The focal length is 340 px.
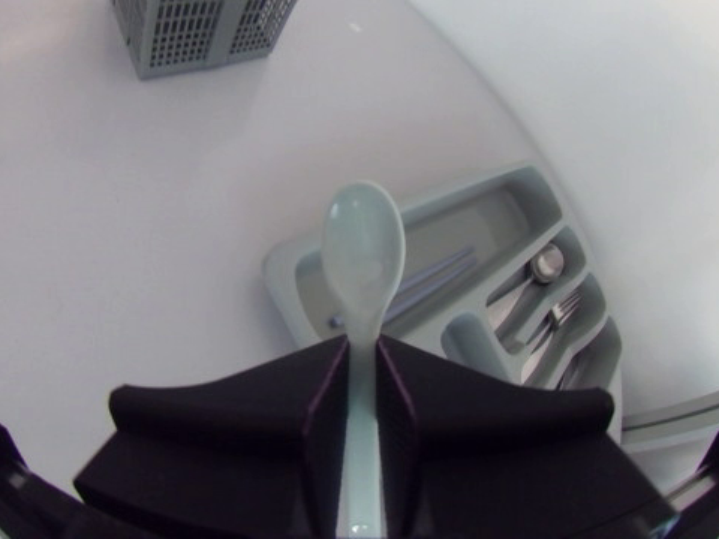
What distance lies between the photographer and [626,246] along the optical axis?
0.501 meters

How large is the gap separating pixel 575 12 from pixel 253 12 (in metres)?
0.538

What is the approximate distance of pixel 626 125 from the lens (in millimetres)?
412

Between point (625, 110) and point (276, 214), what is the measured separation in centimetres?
58.5

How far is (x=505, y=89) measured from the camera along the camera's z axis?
54.4cm

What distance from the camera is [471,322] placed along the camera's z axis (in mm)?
237

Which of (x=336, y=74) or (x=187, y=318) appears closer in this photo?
(x=187, y=318)

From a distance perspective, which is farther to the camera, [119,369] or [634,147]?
[634,147]

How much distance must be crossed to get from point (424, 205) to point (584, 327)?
0.258 meters

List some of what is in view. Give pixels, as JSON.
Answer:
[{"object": "pale green spoon", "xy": [363, 253]}]

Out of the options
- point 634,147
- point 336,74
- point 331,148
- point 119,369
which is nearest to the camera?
point 119,369

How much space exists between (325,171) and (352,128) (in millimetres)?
69

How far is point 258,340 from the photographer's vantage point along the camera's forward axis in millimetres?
199

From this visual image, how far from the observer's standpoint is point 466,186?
277mm

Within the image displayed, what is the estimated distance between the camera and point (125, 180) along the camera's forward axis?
0.610 feet

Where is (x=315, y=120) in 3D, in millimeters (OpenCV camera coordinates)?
(-41, -136, 290)

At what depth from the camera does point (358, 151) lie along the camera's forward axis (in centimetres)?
30.2

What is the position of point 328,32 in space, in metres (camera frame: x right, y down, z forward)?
(-0.042, -0.308, 0.364)
